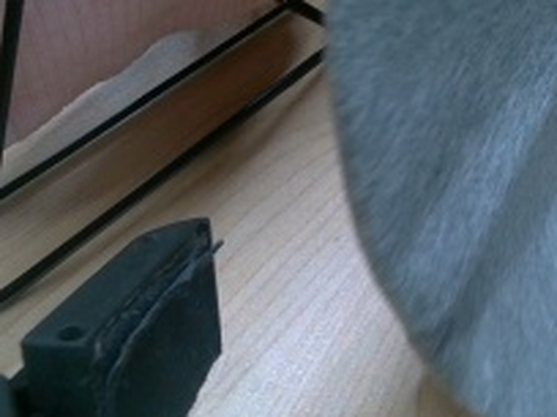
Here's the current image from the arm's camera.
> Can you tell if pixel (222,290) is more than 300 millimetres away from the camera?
no
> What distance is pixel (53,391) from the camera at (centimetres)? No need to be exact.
7
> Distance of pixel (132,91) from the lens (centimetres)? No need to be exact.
25
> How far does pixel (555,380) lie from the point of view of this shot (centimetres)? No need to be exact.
17
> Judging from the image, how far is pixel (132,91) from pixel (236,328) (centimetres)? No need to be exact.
11
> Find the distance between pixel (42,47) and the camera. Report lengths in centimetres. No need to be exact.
18
